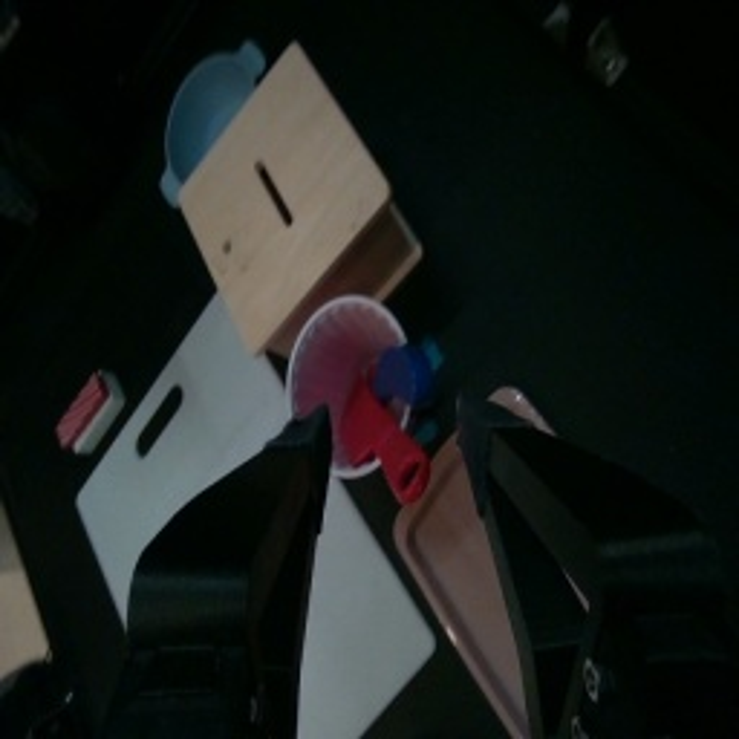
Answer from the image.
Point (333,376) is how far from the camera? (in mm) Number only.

396

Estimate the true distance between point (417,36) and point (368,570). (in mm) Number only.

409

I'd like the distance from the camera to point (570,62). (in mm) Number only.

417

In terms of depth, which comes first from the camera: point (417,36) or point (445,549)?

point (445,549)

